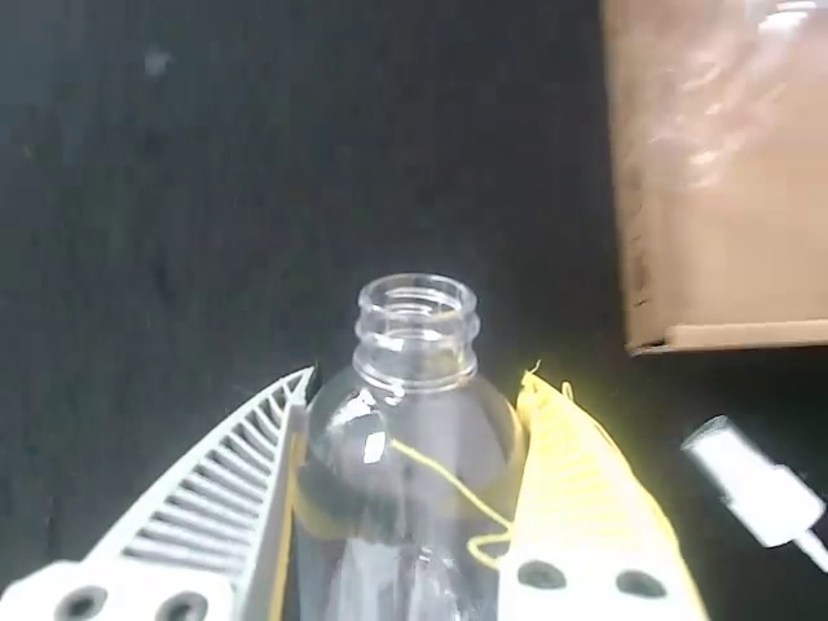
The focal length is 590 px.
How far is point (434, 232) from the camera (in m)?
0.249
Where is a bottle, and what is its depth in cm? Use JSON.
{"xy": [406, 421], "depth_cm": 10.7}
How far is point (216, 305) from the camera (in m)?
0.259
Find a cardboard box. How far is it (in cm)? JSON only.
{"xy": [717, 84], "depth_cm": 23.6}
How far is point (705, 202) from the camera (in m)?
0.234
